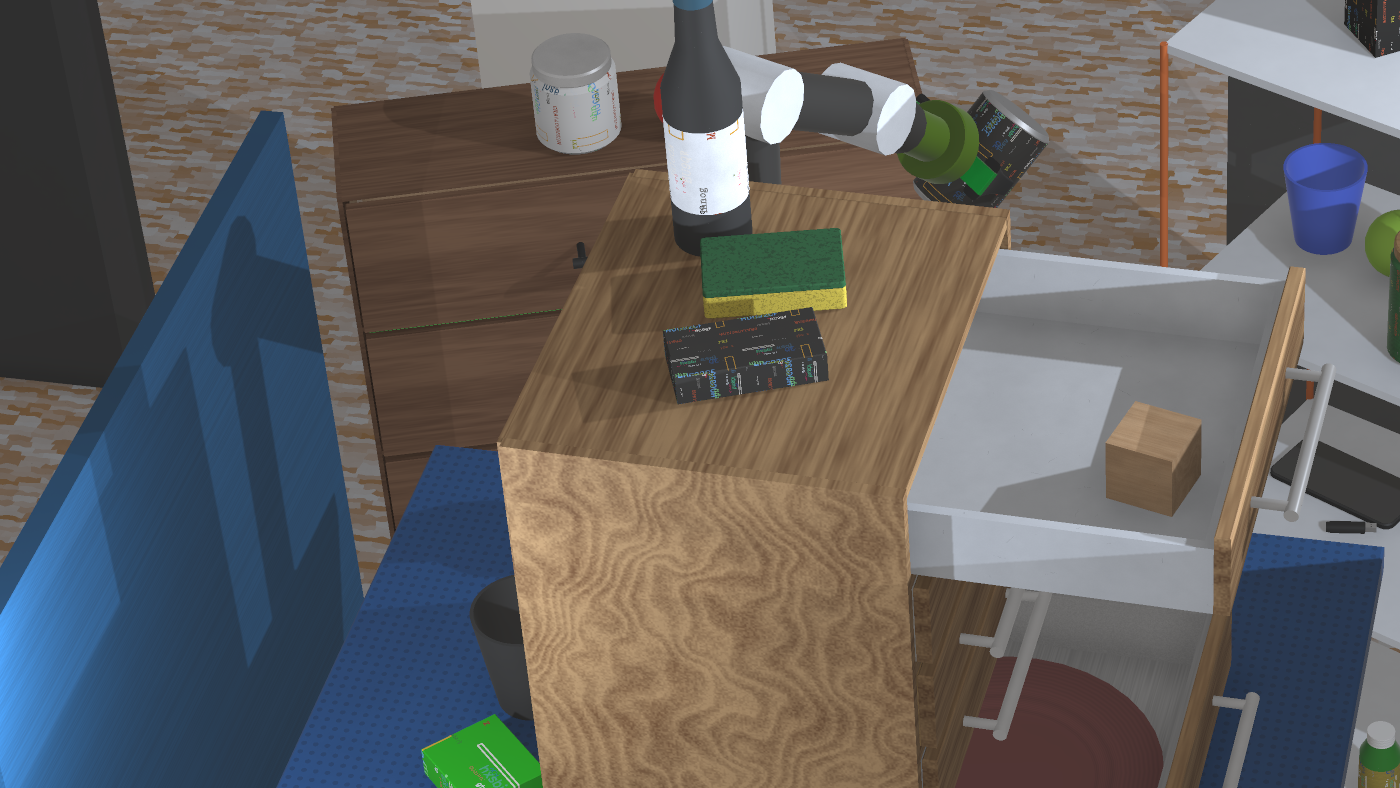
Q1. Depth to the box at x=745, y=355, please.
1: 2.93 m 2: 1.17 m 3: 1.85 m
A1. 1: 2.93 m

Q2. Say the depth of the cube at x=1153, y=458.
1: 1.65 m 2: 5.09 m 3: 2.90 m
A2. 3: 2.90 m

Q3. Work out how far the sponge at x=772, y=272 is from the camera's viewpoint.
1: 3.01 m 2: 6.02 m
A3. 1: 3.01 m

Q4. what depth is the surface at x=377, y=15 at
1: 5.82 m 2: 3.76 m
A4. 1: 5.82 m

Q5. Depth estimate for the surface at x=742, y=774, please.
1: 4.68 m 2: 7.17 m 3: 2.00 m 4: 3.06 m
A5. 4: 3.06 m

Q6. Estimate the depth separation of the surface at x=150, y=225 relative to the surface at x=655, y=201.
1: 1.37 m 2: 3.94 m 3: 2.33 m
A6. 3: 2.33 m

Q7. Work out how far the surface at x=1146, y=627 is from the camera's viewpoint.
1: 0.89 m 2: 2.12 m 3: 1.37 m 4: 3.29 m
A7. 4: 3.29 m

Q8. Estimate the true distance between the cube at x=1153, y=458 and the box at x=745, y=355.
1: 0.15 m 2: 0.30 m 3: 0.04 m 4: 0.08 m
A8. 2: 0.30 m

